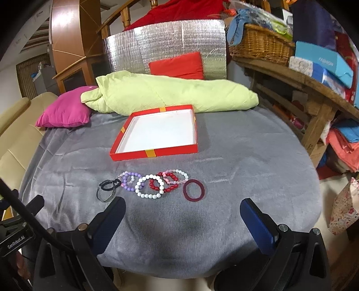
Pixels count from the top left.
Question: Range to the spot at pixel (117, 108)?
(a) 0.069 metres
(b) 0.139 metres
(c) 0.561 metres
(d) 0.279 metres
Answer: c

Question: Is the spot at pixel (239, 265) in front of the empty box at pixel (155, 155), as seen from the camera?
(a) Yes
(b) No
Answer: a

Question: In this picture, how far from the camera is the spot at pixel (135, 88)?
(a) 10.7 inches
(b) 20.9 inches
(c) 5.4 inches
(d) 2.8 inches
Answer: b

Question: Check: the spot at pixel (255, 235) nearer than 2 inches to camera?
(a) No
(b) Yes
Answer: a

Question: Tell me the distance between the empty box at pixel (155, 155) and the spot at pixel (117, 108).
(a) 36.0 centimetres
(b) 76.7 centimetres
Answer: a

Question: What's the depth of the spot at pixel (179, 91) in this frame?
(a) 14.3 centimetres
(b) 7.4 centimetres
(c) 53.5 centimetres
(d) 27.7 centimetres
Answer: c

